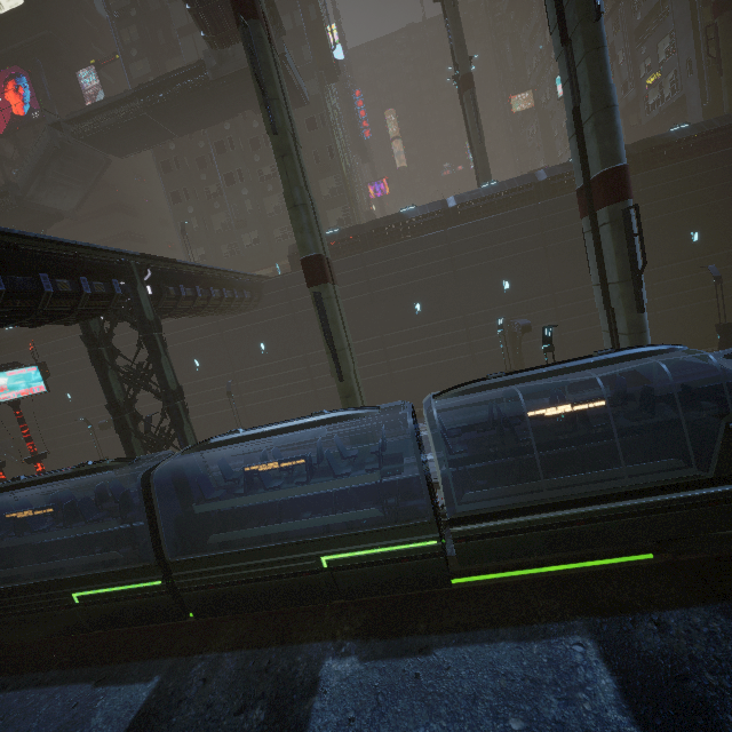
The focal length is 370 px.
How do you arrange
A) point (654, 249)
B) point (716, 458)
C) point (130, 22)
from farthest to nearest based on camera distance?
point (130, 22) > point (654, 249) > point (716, 458)

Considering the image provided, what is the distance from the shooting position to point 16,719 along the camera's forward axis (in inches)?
416

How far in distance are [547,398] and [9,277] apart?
81.0ft

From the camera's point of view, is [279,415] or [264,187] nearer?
[279,415]

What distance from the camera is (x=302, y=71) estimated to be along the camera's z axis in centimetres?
3478

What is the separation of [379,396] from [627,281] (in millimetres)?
18008

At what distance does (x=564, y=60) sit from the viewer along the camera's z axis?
1266cm

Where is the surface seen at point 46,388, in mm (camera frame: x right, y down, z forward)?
(-15817, 1104, 18109)

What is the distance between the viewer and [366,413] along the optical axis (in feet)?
34.1

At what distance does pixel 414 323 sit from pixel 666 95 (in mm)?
32920

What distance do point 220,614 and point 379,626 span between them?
4885 mm

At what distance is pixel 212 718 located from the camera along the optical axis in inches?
360

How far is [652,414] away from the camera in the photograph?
888cm

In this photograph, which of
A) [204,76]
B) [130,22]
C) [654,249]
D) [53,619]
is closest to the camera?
[53,619]

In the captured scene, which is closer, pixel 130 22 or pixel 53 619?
pixel 53 619

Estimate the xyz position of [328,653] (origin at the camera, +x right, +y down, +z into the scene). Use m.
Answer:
(-1.03, 7.95, 10.11)

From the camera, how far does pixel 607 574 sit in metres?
10.3

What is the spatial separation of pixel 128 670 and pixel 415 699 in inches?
359

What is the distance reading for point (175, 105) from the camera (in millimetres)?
27391

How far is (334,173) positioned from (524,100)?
4680cm

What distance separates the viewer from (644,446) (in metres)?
10.1

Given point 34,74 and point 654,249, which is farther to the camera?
point 34,74

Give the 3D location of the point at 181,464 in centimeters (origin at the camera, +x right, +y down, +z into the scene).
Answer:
(-610, 327, 1209)
